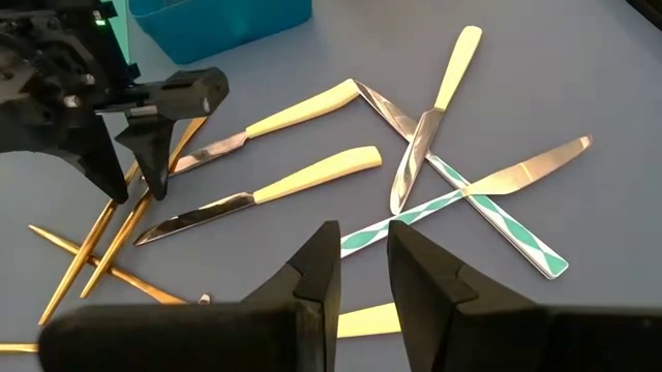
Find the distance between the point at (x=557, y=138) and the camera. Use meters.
0.274
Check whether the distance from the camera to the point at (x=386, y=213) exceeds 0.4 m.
no
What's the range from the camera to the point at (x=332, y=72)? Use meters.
0.340
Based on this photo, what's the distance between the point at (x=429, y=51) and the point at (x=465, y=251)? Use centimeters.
20.6
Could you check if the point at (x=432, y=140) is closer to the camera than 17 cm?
no
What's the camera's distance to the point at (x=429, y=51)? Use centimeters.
33.6
